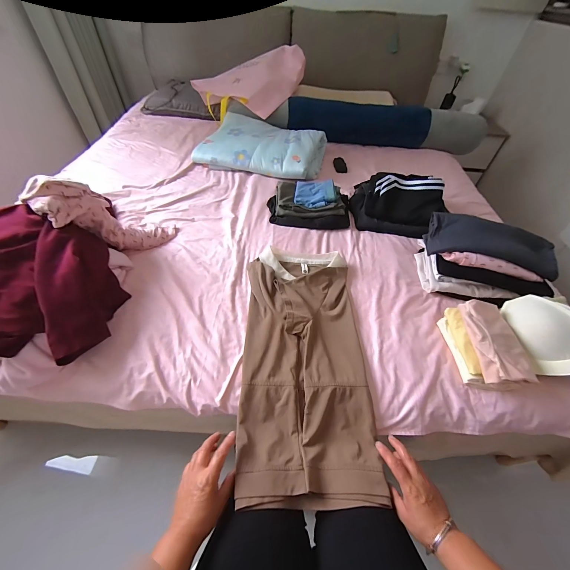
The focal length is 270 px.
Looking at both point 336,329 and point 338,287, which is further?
point 338,287

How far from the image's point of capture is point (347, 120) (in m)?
1.373

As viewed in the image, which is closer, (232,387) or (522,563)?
(232,387)

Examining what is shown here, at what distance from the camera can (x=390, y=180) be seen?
946mm

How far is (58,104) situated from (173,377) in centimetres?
189.4

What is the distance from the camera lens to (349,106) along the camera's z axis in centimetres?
133.5

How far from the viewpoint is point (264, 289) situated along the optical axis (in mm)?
713

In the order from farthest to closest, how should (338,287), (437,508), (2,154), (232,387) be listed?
(2,154)
(338,287)
(232,387)
(437,508)

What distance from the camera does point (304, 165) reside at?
1076 millimetres

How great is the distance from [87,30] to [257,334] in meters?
2.084

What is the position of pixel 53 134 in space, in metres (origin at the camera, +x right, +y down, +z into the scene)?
(-1.372, -0.892, 1.598)

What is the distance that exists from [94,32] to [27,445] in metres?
2.212

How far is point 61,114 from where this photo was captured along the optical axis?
1581 millimetres

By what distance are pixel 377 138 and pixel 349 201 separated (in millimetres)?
622

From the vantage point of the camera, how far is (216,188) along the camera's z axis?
3.445 ft

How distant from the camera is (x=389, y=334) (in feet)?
2.195

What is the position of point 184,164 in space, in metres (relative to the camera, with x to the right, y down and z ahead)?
(-0.446, -0.539, 1.199)

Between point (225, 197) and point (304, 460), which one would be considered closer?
point (304, 460)

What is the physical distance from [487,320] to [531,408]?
201 millimetres

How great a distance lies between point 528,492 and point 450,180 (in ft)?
3.937

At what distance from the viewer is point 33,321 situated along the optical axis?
21.77 inches

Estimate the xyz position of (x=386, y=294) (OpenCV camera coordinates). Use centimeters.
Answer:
(28.4, 2.7, 75.6)

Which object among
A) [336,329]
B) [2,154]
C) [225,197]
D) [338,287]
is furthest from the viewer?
[2,154]
